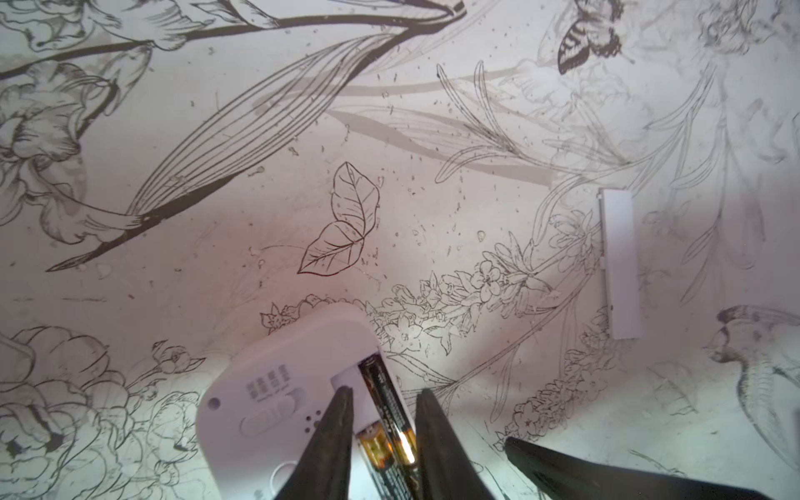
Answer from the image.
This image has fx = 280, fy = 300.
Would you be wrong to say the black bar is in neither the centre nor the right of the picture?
yes

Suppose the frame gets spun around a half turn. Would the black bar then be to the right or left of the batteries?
left

